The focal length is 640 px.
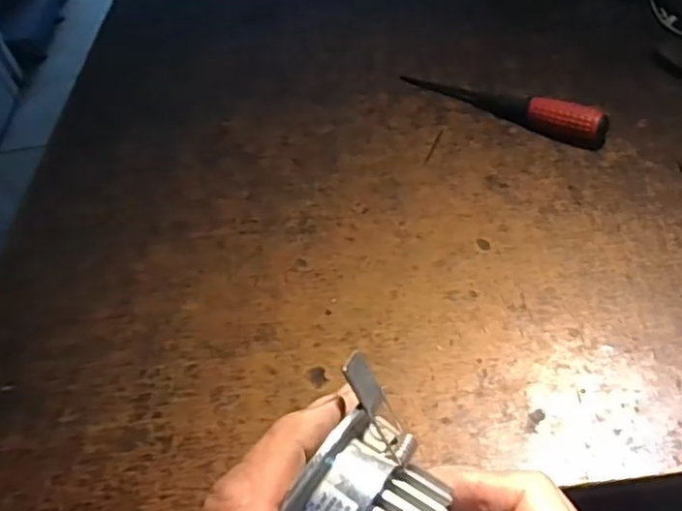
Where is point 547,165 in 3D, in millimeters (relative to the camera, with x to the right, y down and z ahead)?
(145, -63, 426)

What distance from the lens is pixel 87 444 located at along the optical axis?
0.376 meters

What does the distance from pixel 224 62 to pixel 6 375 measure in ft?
0.953

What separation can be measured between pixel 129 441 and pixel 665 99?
1.381 feet

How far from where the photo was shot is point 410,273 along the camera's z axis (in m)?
0.397

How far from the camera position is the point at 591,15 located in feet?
1.693

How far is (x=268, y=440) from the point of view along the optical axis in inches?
8.54

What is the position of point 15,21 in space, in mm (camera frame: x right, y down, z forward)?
(-961, -729, 2217)

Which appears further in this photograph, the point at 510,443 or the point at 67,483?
the point at 67,483

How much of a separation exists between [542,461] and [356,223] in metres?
0.194

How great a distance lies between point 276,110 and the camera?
51.7 centimetres

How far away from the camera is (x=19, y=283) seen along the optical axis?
45.1cm

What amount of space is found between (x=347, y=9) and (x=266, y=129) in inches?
6.65

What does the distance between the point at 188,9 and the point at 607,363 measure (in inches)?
19.58

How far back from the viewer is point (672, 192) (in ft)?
1.283

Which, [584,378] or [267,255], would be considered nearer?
[584,378]

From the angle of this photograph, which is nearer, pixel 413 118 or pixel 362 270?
pixel 362 270

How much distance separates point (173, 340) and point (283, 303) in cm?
6.3

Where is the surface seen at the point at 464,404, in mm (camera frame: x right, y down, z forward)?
(67, 79, 339)

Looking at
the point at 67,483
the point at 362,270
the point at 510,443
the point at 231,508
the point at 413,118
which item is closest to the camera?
the point at 231,508

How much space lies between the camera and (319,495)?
0.218 meters

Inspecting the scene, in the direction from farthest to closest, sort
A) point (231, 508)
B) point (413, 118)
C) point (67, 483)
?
point (413, 118)
point (67, 483)
point (231, 508)

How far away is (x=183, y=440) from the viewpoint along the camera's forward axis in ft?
1.197
